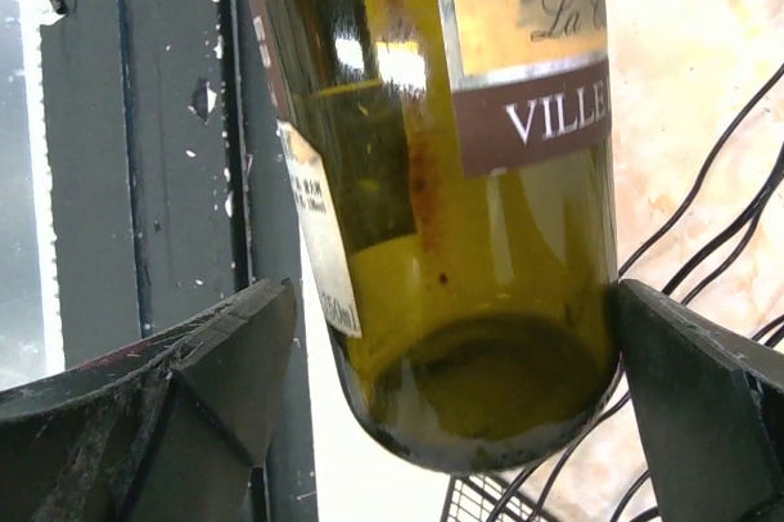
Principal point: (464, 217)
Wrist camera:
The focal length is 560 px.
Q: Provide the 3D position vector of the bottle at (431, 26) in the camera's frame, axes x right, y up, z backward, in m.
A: (-0.005, 0.031, -0.090)
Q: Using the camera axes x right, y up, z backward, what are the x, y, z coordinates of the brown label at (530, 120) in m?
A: (0.012, 0.017, -0.098)
